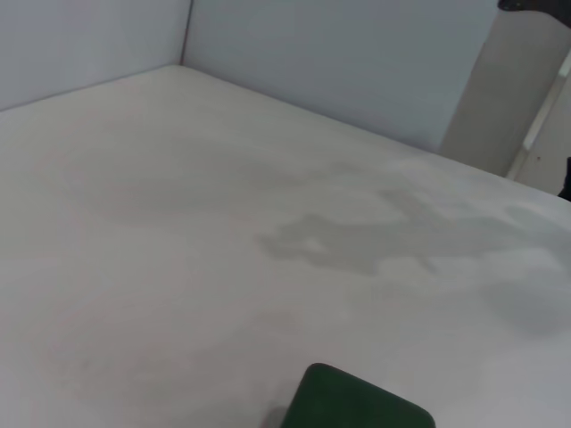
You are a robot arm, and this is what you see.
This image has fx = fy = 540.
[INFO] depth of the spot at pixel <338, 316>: 35.8 cm
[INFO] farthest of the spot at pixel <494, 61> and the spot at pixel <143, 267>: the spot at pixel <494, 61>
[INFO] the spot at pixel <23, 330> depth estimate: 27.6 cm
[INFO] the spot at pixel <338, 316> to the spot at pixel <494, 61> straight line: 155.5 cm
